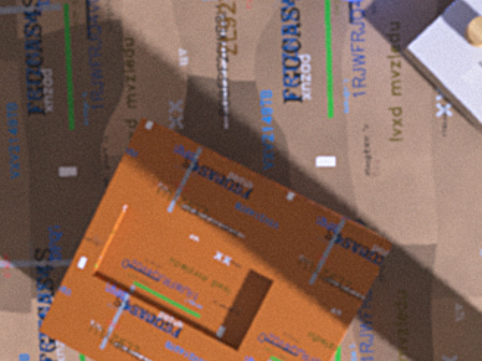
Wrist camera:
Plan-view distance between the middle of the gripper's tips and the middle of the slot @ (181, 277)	0.033m
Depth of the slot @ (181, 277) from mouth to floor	0.007m
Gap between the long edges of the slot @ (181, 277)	0.051m
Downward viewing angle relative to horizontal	86 degrees
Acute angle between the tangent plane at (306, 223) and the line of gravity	90 degrees
